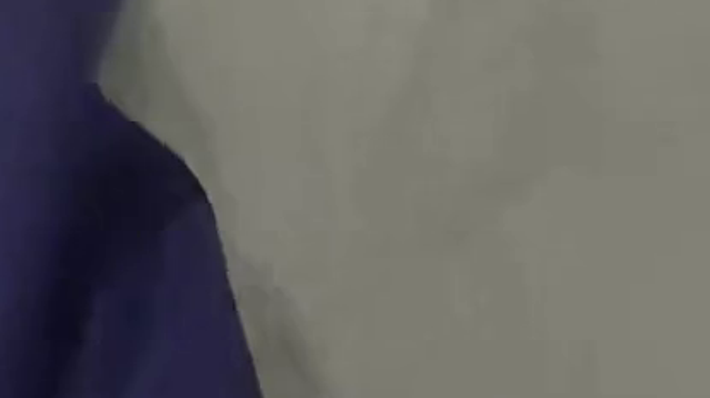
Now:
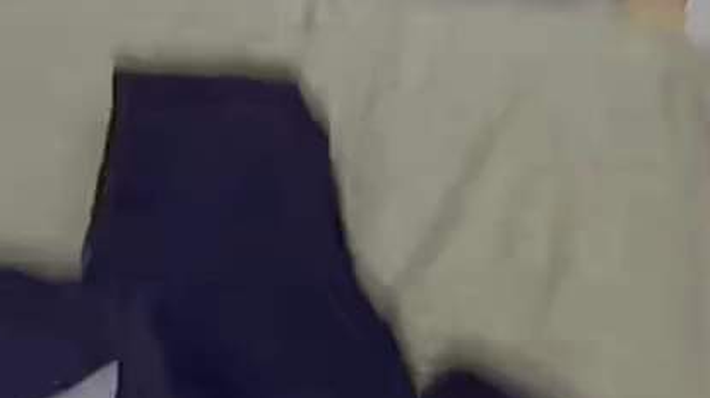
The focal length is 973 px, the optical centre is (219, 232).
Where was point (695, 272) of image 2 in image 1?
out of view
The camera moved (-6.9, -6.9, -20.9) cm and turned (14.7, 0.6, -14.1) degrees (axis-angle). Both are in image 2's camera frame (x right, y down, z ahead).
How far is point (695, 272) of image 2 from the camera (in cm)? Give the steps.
Same point in image 1: out of view, so can't triangulate
Depth ≈ 56.6 cm
